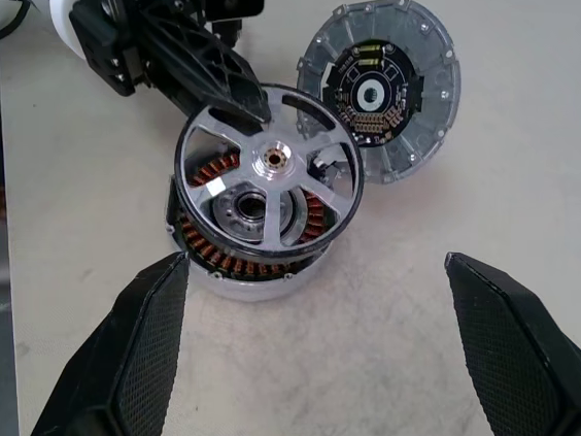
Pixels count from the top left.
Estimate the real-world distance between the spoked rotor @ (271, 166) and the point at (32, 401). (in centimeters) My estimate is 15.1 cm.
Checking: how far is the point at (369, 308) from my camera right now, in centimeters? It's roughly 22.2 cm from the lens.
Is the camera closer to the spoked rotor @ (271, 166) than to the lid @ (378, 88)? yes
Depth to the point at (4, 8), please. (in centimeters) I'd estimate 29.9 cm.
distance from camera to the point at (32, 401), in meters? That's 0.179 m.
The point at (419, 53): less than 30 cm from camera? yes
